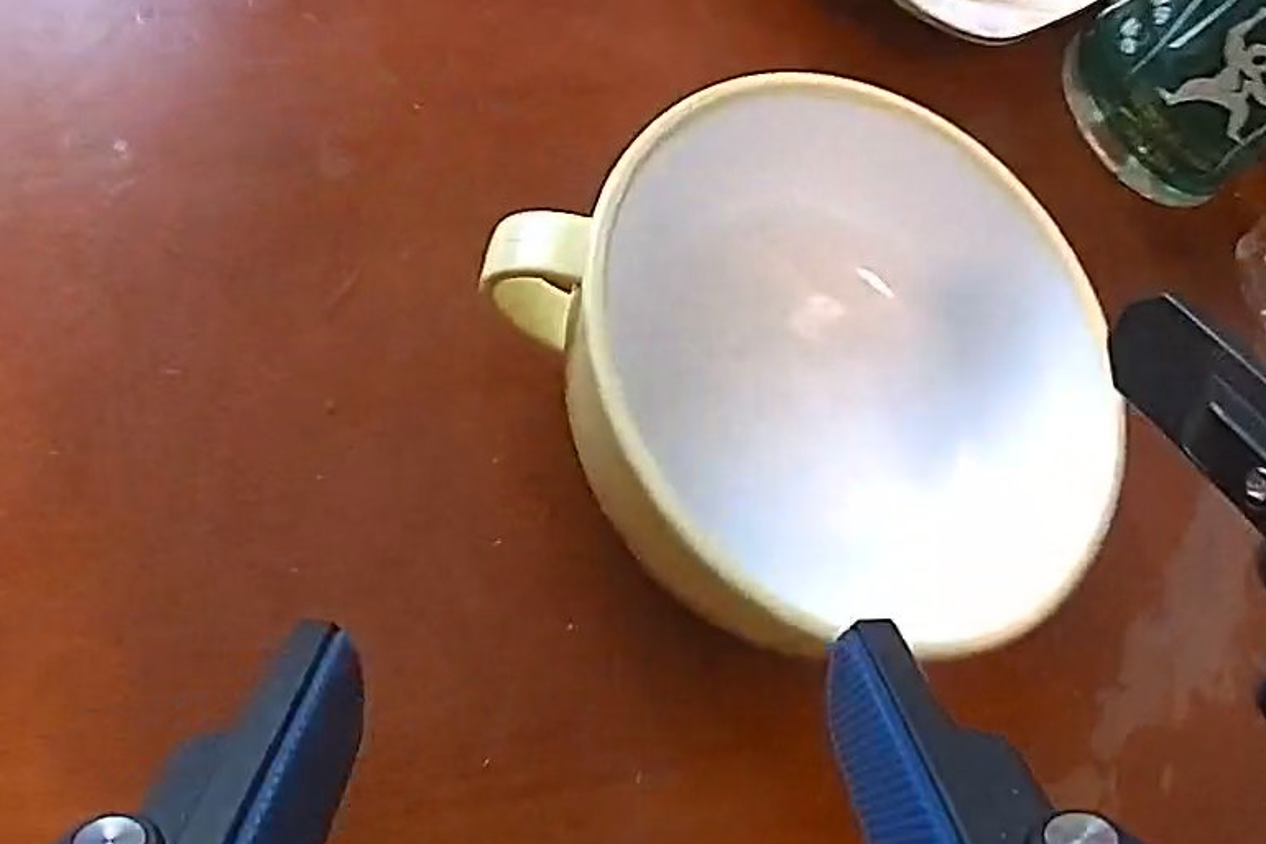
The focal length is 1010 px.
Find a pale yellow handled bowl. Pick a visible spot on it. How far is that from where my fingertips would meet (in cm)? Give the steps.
Where the fingertips would meet: pixel (600, 639), depth ≈ 13.1 cm
Pale yellow handled bowl: pixel (827, 333), depth ≈ 21.1 cm
Ahead = object depth − fingertip depth = 21.1 − 13.1 = 8.0 cm
Right of the fingertips ≈ 4.8 cm
Down from the fingertips ≈ -4.4 cm
Total distance = √(ahead² + right² + down²) = √(8.0² + 4.8² + (-4.4)²) = 10.3 cm
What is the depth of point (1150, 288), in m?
0.27
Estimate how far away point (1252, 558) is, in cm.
24.7
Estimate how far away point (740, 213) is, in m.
0.19
